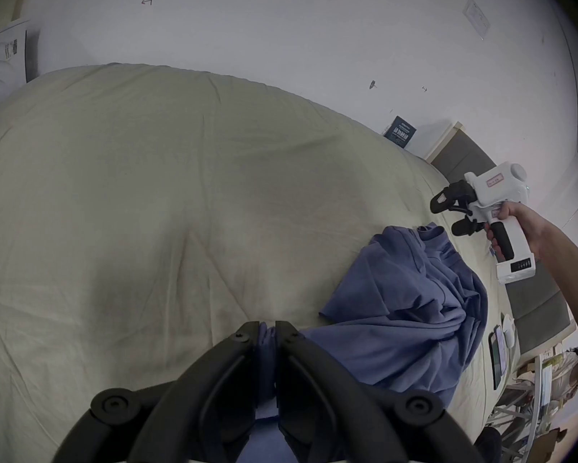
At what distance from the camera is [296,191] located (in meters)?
0.265

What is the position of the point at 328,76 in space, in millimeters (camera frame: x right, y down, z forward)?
(179, -639, 688)

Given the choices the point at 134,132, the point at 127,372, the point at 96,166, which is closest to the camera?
the point at 127,372

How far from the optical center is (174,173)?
0.656 ft

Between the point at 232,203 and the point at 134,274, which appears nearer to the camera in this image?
the point at 134,274

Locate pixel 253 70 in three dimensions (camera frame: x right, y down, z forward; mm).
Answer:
(-121, -628, 631)

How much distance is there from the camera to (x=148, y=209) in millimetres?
162

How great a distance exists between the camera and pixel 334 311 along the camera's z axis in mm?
177

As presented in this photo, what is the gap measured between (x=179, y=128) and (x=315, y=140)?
26.6cm

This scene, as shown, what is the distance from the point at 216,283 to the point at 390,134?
1.146 meters

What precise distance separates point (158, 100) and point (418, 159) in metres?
1.122

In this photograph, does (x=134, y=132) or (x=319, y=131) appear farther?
(x=319, y=131)

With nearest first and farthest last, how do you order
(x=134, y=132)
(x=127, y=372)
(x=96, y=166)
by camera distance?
(x=127, y=372)
(x=96, y=166)
(x=134, y=132)

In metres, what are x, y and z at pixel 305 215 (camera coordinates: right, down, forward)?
(0.021, -0.020, 0.246)

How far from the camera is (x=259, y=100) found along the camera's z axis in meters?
0.449

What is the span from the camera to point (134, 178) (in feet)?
0.566

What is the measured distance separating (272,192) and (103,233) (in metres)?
0.188

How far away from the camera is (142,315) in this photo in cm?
11.3

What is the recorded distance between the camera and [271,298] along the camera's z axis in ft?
0.548

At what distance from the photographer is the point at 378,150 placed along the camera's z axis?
58.8 centimetres

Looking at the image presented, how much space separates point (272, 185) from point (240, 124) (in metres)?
0.159

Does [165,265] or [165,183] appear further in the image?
[165,183]

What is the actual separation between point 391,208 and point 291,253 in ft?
0.858
